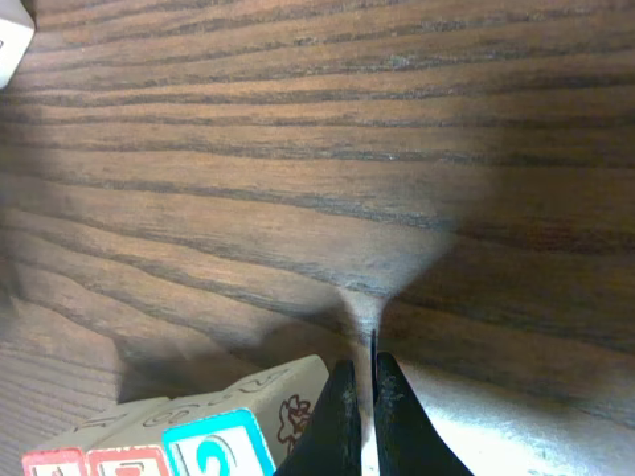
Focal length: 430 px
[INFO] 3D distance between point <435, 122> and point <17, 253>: 16.6 centimeters
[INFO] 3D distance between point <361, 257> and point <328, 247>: 0.9 centimeters
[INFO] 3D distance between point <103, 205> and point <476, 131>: 12.0 centimeters
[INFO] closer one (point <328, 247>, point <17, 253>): point <328, 247>
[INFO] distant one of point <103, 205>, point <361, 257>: point <103, 205>
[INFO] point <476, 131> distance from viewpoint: 8.9 centimeters
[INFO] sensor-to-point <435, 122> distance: 9.3 centimeters
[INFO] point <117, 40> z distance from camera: 13.6 centimeters
